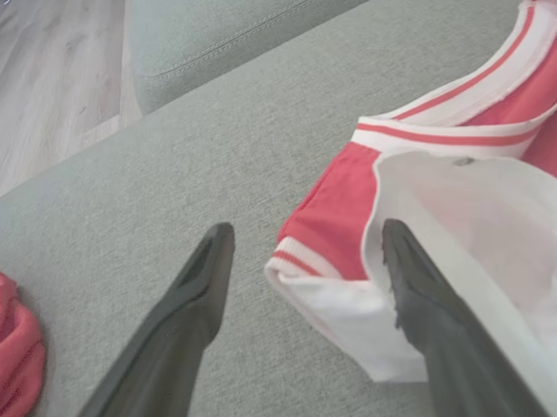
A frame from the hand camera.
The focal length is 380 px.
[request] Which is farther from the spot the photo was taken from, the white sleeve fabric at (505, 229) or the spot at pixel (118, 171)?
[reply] the spot at pixel (118, 171)
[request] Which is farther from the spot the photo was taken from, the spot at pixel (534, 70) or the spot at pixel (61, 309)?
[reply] the spot at pixel (61, 309)
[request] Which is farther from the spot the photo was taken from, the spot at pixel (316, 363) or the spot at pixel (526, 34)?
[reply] the spot at pixel (526, 34)
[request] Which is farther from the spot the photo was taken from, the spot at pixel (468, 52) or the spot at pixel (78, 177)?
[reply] the spot at pixel (78, 177)
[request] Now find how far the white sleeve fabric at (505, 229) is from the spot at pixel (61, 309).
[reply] Roughly 9.2 inches.
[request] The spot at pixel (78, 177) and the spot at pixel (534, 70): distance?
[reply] roughly 12.9 inches
